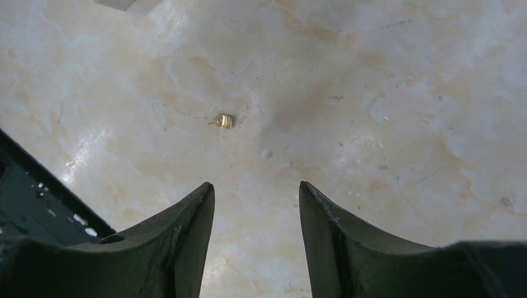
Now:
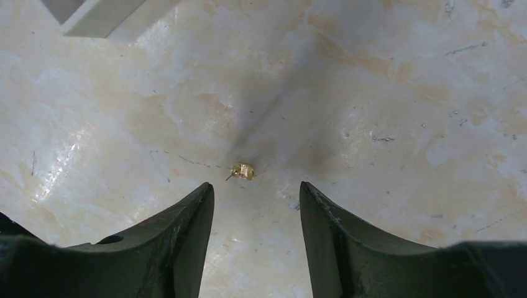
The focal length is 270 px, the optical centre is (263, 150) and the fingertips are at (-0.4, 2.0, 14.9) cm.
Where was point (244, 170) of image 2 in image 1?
[225, 121]
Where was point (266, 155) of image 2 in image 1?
[242, 109]
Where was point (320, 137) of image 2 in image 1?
[285, 94]
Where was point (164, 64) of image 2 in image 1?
[167, 32]
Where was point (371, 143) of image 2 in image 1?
[326, 100]
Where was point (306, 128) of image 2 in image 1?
[274, 86]
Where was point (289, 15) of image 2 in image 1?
out of view
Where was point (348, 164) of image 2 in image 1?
[308, 118]
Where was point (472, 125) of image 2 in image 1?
[406, 87]
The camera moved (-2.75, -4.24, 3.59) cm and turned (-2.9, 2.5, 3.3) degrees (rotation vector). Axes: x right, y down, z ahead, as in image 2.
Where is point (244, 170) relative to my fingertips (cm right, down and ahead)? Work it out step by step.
Same point in image 1: (225, 121)
Lens distortion: small
With the camera's turn undone = (225, 121) rotated by (2.9, -2.5, -3.3) degrees = (211, 109)
Shift in y = 109 - 170 = -61 px
Pixels from centre = 109 - 150 = -41 px
Depth = (focal length · move down - pixels from centre · move ahead) / shift = (270 · (-4.24) - (-41) · 3.59) / (-61) = (-1144.8 - (-147.19)) / (-61) = -997.61 / (-61) = 16.4 cm
Right of the camera = (x - centre x) · depth / focal length = (244 - 263) · 16.4 / 270 = -1.2 cm
Down from the camera = (y - centre y) · depth / focal length = (170 - 150) · 16.4 / 270 = 1.2 cm
From the fingertips = (right, down, depth) - fingertips = (-1.2, 1.2, 16.4) - (-0.4, 2.0, 14.9) = (-0.8, -0.8, 1.5) cm
If I closed now, would that point be between the fingertips? no
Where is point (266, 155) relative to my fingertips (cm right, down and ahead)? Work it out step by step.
Same point in image 1: (242, 109)
Lens distortion: small
With the camera's turn undone = (242, 109) rotated by (2.9, -2.5, -3.3) degrees = (227, 96)
Shift in y = 96 - 155 = -59 px
Pixels from centre = 96 - 150 = -54 px
Depth = (focal length · move down - pixels from centre · move ahead) / shift = (270 · (-4.24) - (-54) · 3.59) / (-59) = (-1144.8 - (-193.86)) / (-59) = -950.94 / (-59) = 16.1 cm
Right of the camera = (x - centre x) · depth / focal length = (266 - 263) · 16.1 / 270 = 0.2 cm
Down from the camera = (y - centre y) · depth / focal length = (155 - 150) · 16.1 / 270 = 0.3 cm
From the fingertips = (right, down, depth) - fingertips = (0.2, 0.3, 16.1) - (-0.4, 2.0, 14.9) = (0.6, -1.7, 1.2) cm
If I closed now, would that point be between the fingertips? no
